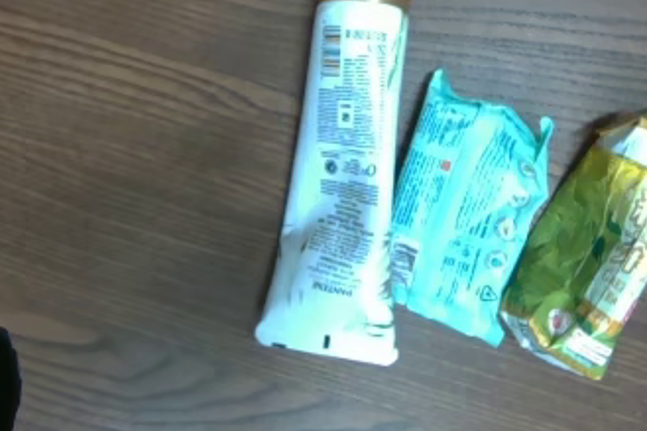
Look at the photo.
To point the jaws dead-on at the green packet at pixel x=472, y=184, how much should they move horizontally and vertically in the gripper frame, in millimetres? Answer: 70 mm right, 101 mm down.
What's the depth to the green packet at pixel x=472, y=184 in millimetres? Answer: 343 mm.
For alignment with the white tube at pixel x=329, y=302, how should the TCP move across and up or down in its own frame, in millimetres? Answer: 7 mm left, 150 mm down.
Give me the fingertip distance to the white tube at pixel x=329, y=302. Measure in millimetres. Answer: 242 mm.
